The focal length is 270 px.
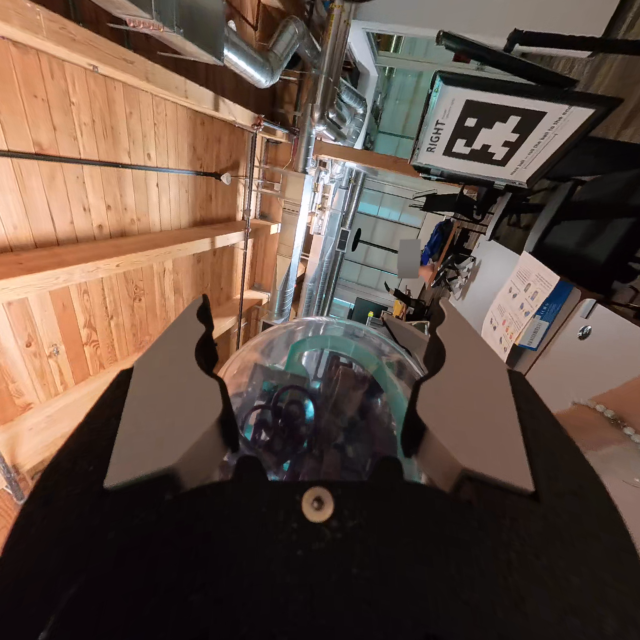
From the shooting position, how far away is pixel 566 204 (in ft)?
2.601

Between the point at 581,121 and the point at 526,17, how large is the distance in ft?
11.925

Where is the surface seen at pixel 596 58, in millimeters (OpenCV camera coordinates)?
(2649, -2499, 2569)

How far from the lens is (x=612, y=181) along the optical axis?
39.28 inches

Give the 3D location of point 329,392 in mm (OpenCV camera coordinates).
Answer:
(5, 39, 143)

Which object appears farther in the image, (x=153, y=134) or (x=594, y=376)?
(x=153, y=134)

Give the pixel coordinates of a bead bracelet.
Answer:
(620, 420)

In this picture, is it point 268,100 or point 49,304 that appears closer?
point 49,304

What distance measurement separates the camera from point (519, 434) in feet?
0.219

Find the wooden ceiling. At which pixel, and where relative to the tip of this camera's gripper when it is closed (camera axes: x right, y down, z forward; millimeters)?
[104,173], offset (-1667, -1117, 1922)

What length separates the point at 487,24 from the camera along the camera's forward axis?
8.859ft

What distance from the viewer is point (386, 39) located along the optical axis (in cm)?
393.5

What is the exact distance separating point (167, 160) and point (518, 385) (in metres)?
3.246

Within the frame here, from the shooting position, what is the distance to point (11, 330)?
1.857m

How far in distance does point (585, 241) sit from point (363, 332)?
1306mm

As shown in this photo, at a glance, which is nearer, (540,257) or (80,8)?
(540,257)

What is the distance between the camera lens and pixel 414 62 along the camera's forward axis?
3.783 meters

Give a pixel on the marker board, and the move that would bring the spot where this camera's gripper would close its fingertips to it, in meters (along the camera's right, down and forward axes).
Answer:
(485, 131), offset (0.360, -0.396, 0.433)

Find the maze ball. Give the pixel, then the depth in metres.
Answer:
[320, 388], 0.145 metres

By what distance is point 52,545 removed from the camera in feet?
0.157

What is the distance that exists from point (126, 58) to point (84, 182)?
86.7 cm
